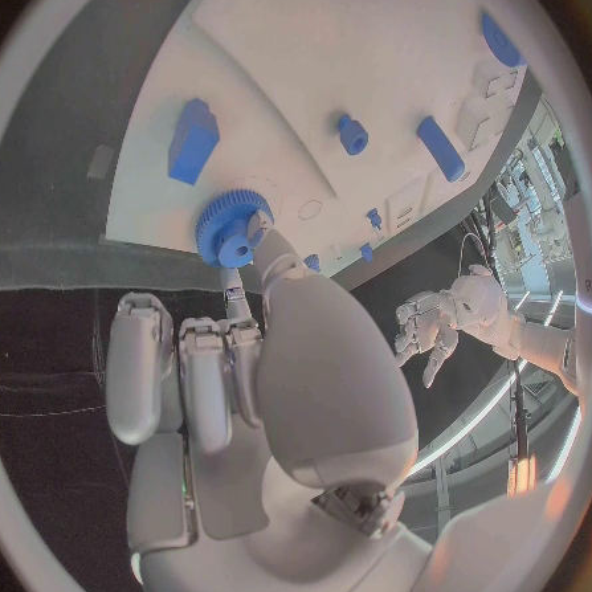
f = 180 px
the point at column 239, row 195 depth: 4.2 in.
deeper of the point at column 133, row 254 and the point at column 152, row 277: The point at column 152, row 277.
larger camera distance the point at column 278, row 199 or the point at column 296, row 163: The point at column 278, row 199.
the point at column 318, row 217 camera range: 7.1 in.
